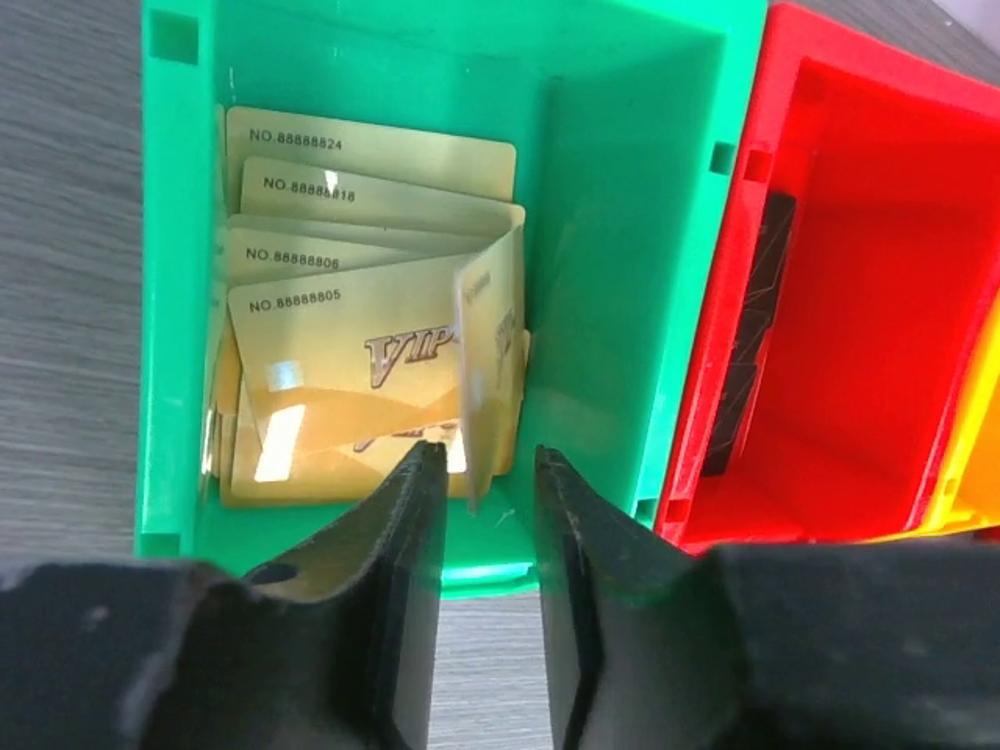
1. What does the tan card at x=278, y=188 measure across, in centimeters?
1.3 centimeters
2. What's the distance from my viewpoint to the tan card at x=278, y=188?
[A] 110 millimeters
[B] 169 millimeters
[B]
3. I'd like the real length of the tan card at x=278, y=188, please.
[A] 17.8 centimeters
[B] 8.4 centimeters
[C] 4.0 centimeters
[B]
